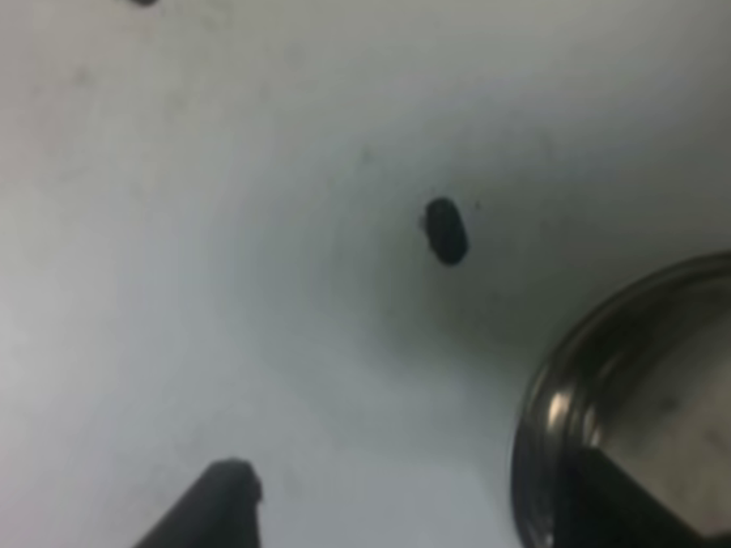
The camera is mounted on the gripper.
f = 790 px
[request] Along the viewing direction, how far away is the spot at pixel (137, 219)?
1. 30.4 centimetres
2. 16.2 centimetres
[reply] 2.
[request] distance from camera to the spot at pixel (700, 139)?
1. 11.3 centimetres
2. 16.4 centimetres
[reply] 2.
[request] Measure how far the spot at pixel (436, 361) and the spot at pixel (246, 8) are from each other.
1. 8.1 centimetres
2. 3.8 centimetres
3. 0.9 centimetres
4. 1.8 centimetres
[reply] 1.
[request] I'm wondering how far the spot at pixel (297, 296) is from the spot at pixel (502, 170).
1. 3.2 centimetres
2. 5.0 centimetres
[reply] 2.
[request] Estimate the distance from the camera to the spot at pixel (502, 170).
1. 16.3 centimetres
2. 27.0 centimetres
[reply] 1.
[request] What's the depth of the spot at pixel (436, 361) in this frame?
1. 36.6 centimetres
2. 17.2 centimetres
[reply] 2.
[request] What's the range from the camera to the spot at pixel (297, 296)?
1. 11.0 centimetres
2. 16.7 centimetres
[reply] 2.
